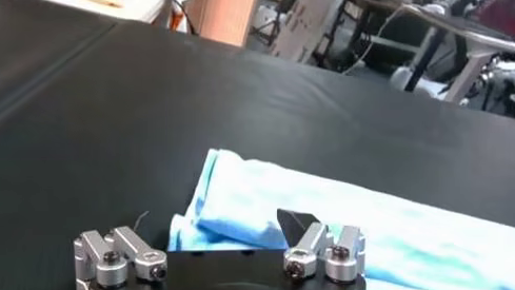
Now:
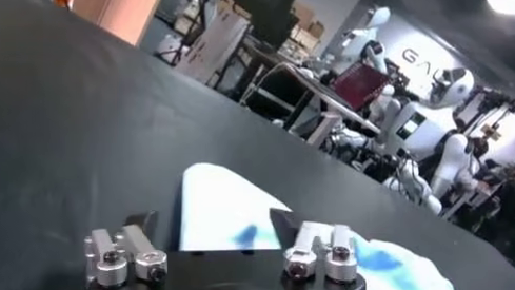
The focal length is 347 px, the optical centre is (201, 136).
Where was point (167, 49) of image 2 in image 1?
[264, 21]
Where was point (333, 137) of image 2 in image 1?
[484, 76]
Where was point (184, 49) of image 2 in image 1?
[282, 17]
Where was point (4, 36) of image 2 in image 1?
[194, 95]
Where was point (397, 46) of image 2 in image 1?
out of view
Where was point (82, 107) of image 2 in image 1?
[280, 146]
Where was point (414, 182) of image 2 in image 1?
out of view
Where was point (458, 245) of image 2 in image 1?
out of view
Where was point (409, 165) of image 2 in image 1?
out of view
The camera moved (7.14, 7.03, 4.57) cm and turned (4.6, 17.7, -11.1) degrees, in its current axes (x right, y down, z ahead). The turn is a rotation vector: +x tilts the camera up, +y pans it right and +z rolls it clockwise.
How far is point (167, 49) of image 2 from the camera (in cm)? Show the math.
Same point in image 1: (264, 21)
Lens distortion: small
With the camera's turn undone = (264, 21) rotated by (-4.6, -17.7, 11.1) degrees = (174, 56)
Shift in x = 174 - 167 = 7 px, too small to triangulate
Estimated depth: about 372.0 cm
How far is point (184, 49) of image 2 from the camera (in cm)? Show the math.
Same point in image 1: (282, 17)
Lens distortion: small
With the camera's turn undone = (282, 17) rotated by (-4.6, -17.7, 11.1) degrees = (191, 57)
Shift in y = 57 - 49 = 8 px, too small to triangulate
Estimated depth: about 350.8 cm
